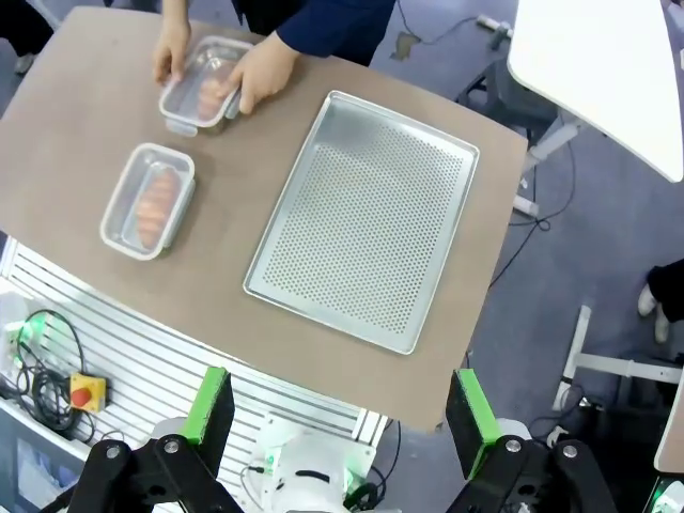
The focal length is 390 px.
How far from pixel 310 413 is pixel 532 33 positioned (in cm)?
102.1

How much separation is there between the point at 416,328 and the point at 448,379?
112 mm

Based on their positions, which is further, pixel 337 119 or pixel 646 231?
pixel 646 231

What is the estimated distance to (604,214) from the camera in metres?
1.680

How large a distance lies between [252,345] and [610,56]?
3.754ft

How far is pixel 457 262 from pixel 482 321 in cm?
103.7

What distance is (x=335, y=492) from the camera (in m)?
0.541

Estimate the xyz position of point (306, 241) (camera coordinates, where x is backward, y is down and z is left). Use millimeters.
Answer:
(-657, -38, 64)

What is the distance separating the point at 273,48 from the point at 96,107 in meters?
0.420

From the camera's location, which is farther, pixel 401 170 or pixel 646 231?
pixel 646 231

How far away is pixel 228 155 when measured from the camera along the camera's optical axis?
2.190 ft

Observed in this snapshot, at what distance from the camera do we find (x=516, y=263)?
5.333 ft

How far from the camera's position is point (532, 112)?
123.1cm

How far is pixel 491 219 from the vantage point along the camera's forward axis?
68.5cm

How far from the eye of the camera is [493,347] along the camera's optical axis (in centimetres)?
158.5

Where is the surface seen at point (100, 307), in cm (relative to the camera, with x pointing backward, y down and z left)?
(-75.4, 9.9, 55.0)

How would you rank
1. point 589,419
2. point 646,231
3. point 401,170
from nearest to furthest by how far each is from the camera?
point 401,170 < point 589,419 < point 646,231

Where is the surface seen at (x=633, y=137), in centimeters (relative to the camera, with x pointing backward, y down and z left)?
(-73.9, -31.6, -72.5)

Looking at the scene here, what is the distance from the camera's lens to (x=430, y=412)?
2.095ft

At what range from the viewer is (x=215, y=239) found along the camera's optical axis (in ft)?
2.128

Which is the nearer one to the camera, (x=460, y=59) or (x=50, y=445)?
(x=50, y=445)

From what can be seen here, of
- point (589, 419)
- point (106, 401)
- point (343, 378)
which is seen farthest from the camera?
point (589, 419)

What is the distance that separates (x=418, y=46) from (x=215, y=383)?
1993 mm
